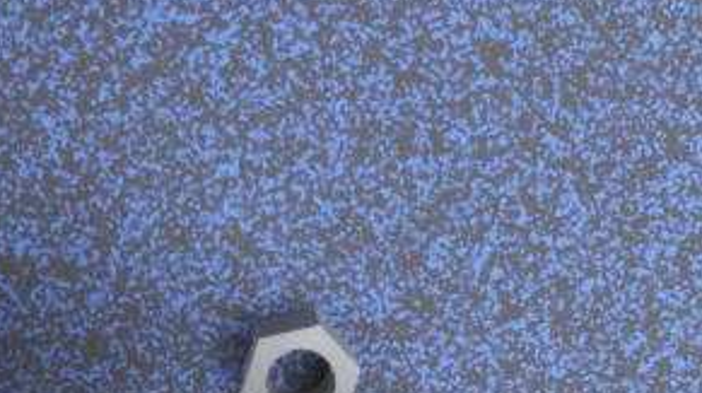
Would you say the point at [531, 338] sits under 8 inches away from the camera? Return a boolean.
=> True
In this picture, how far from the camera is the point at [206, 150], in inches? Number only.
=> 5.4
I want to know how far the point at [104, 150] is from the camera. Measure in inches. Number only.
=> 5.3
What is the direct line distance between the point at [206, 150] and the point at [517, 206], in inches? Number only.
=> 2.4
Looking at this photo, what's the depth of the point at [517, 206], in inches? Number only.
=> 5.7
the depth at the point at [346, 372], in inches? Number only.
=> 5.3
What is the direct line distance between the point at [531, 338] and the point at [346, 372], in inches? Number only.
=> 1.5
